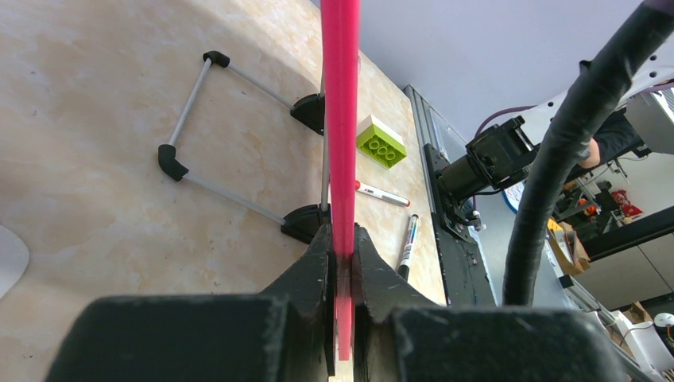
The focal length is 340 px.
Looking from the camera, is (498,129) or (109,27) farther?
(498,129)

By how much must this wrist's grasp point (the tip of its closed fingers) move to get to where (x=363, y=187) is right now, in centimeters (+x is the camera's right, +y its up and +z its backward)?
(2.3, 2.3, -23.4)

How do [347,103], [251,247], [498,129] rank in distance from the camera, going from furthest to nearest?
[498,129]
[251,247]
[347,103]

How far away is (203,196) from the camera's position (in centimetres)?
23.6

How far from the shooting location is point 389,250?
0.372 m

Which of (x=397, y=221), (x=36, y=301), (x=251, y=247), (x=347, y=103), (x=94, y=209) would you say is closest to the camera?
(x=347, y=103)

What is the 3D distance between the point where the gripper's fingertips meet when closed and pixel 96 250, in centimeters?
12.8

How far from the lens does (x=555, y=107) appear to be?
458mm

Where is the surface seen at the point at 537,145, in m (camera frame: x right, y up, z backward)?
(0.264, 0.062, -0.463)

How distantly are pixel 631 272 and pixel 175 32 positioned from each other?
4774mm

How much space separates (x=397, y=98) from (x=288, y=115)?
365mm

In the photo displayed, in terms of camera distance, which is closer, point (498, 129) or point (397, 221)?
point (397, 221)

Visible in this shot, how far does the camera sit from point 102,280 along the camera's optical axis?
168 millimetres

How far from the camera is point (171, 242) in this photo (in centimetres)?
20.3

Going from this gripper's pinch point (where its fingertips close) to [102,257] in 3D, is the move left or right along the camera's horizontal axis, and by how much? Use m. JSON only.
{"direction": "left", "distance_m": 0.123}

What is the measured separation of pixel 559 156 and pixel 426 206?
16.89 inches

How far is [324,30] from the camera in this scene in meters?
0.060

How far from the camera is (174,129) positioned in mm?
248

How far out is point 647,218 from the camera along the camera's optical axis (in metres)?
3.592

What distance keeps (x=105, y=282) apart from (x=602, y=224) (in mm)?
5121

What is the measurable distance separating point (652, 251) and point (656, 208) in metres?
0.578

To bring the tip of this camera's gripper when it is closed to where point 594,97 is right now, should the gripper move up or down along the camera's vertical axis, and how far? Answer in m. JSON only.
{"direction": "up", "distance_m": 0.038}

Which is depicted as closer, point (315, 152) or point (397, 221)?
point (315, 152)

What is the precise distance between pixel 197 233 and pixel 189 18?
0.231 metres

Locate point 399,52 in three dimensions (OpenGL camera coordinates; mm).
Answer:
(121, 296, -731)

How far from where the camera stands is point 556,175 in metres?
0.081

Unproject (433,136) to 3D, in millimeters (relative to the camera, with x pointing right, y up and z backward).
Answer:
(187, 112, -707)
